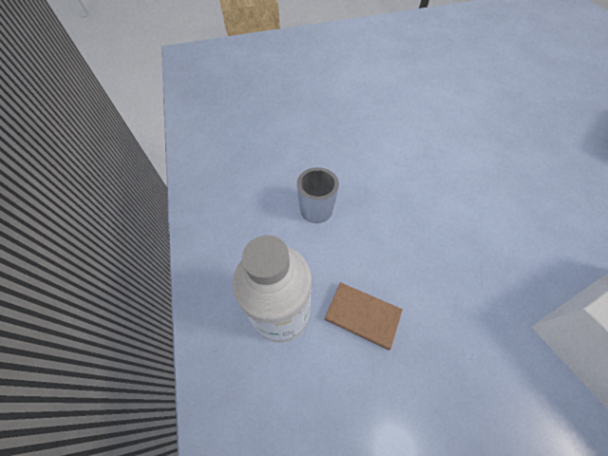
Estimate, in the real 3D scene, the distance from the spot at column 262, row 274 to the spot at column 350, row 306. Approx. 0.143 m.
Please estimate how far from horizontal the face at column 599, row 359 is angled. Approx. 90 degrees.
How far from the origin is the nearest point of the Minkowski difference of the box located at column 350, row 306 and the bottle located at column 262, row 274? Approx. 0.015 m.
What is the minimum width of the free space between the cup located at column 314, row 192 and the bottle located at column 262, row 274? Approx. 0.082 m.
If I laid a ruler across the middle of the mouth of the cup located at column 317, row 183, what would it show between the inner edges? Approx. 0.038 m.
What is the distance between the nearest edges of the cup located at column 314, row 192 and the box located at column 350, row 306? Approx. 0.081 m.
